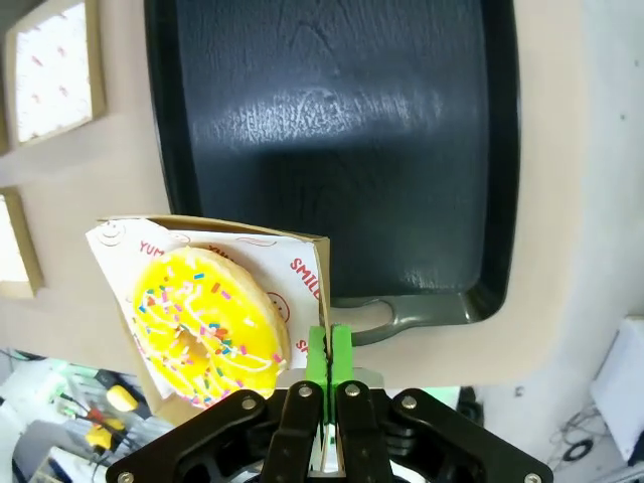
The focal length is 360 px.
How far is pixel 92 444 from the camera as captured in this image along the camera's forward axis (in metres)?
0.667

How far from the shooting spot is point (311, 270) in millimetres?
144

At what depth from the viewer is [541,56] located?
0.236 meters

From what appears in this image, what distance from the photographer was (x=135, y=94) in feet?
0.939

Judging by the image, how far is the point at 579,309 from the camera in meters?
1.258

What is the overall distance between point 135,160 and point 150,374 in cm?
21.9

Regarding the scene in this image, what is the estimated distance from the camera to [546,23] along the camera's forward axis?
22.3cm

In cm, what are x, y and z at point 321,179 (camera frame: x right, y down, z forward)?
(-0.2, -5.7, 29.8)

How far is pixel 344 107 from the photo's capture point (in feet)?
0.894

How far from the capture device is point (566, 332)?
1308 mm

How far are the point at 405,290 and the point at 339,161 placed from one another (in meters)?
0.133

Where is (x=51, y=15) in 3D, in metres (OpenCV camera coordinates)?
(-0.293, -0.252, 0.252)

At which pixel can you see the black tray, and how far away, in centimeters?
(332,132), 28.2 centimeters

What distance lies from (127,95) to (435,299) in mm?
349

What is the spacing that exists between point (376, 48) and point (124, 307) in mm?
250

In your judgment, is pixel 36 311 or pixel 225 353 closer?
pixel 225 353

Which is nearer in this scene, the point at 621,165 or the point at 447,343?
the point at 447,343
